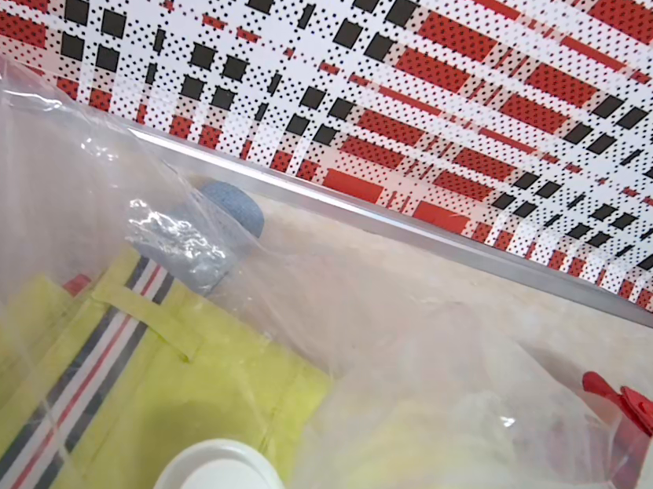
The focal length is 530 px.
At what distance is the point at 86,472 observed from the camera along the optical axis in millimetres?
183

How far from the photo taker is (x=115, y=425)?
7.83 inches

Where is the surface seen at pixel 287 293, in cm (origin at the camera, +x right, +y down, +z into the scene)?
(-3.5, 3.9, 43.9)

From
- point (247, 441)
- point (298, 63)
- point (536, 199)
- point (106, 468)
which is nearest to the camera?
point (106, 468)

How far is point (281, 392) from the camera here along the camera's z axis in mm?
257

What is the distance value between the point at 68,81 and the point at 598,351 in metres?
0.599

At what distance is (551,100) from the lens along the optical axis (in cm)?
53.0

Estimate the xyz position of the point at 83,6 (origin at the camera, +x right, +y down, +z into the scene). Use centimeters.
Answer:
(-20.3, -18.5, 42.1)

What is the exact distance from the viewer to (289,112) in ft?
1.707

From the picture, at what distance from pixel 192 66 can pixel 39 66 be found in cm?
13.9

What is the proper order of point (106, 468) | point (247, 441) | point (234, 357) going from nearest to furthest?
point (106, 468) → point (247, 441) → point (234, 357)

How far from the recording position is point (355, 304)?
0.471 meters

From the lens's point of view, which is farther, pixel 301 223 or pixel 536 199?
pixel 536 199

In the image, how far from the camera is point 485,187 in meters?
0.609

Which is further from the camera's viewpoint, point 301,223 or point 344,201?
point 344,201

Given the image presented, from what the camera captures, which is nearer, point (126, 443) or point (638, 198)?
point (126, 443)

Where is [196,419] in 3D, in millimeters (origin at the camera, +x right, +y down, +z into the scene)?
(-57, 72, 222)

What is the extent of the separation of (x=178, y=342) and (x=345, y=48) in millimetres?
322

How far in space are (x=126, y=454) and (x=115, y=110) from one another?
37.8 cm

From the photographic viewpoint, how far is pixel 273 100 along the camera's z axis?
508 mm

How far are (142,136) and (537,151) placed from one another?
1.294ft

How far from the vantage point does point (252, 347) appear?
0.264 metres

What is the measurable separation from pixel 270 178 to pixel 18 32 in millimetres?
261
